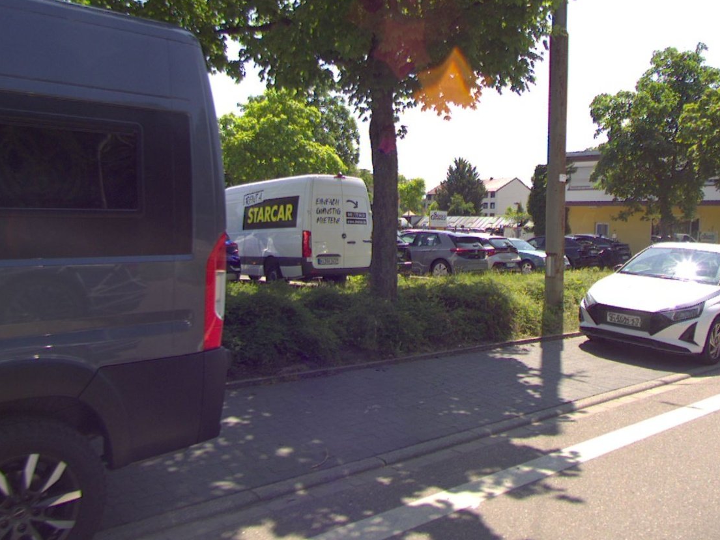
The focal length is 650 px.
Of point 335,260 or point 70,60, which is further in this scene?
point 335,260

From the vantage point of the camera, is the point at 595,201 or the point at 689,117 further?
the point at 595,201

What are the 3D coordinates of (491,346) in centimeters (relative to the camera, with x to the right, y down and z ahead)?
(169, 93, 830)

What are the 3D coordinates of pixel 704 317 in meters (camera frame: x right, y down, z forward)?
(4.25, 0.56, 7.96)

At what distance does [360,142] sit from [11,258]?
46780 mm

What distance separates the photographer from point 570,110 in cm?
1084

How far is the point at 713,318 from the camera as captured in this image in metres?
7.98

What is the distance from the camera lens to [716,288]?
8.27 meters

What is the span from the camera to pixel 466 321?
8.68 m

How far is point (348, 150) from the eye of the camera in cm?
4908

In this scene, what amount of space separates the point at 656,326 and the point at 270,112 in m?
30.4

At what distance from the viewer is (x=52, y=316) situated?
9.14ft

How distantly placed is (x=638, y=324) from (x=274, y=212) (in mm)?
9270

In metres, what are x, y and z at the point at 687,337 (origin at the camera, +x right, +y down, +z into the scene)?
(4.02, 0.79, 7.95)

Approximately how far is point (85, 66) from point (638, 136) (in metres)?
27.1

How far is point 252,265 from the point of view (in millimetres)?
16163

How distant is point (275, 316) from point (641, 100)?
23748 millimetres

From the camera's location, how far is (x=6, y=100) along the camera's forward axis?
102 inches

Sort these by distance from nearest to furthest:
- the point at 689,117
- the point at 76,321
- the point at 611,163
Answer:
the point at 76,321 < the point at 689,117 < the point at 611,163

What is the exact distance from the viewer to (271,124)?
112 ft

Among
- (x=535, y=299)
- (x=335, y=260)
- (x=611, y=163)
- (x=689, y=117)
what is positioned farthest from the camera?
(x=611, y=163)

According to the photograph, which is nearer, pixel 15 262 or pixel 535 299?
pixel 15 262

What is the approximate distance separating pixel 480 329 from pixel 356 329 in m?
1.97
